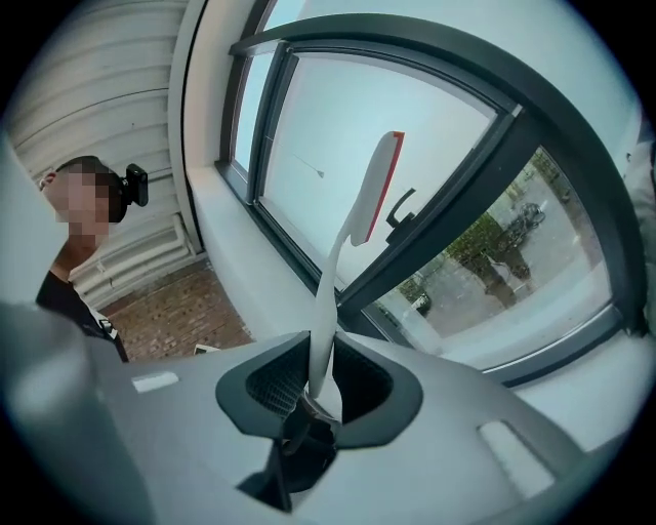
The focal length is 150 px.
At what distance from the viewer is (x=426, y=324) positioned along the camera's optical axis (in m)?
0.574

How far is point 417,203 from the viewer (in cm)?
39.0

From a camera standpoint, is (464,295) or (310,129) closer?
(464,295)

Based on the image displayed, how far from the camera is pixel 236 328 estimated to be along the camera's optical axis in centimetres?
153.3

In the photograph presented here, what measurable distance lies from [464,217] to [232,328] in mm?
2056

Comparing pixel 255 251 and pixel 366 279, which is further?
pixel 255 251

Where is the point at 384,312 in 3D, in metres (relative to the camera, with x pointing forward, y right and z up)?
(0.711, 0.292, -0.263)

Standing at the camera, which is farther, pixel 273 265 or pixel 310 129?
pixel 273 265

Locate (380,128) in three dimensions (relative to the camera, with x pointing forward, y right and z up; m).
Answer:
(0.369, 0.166, 0.392)

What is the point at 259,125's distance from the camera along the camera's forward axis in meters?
0.551

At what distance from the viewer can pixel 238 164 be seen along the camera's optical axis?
3.798ft

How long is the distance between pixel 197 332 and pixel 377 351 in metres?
2.074

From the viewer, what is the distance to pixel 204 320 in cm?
144.1

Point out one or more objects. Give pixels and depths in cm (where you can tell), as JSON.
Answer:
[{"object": "handle", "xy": [324, 333], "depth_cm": 9.8}, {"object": "blade", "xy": [376, 191]}]

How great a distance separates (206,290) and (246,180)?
1.458m

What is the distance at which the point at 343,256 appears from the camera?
2.211 ft

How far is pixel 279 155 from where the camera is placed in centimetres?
68.8

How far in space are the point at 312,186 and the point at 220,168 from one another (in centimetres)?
106.0
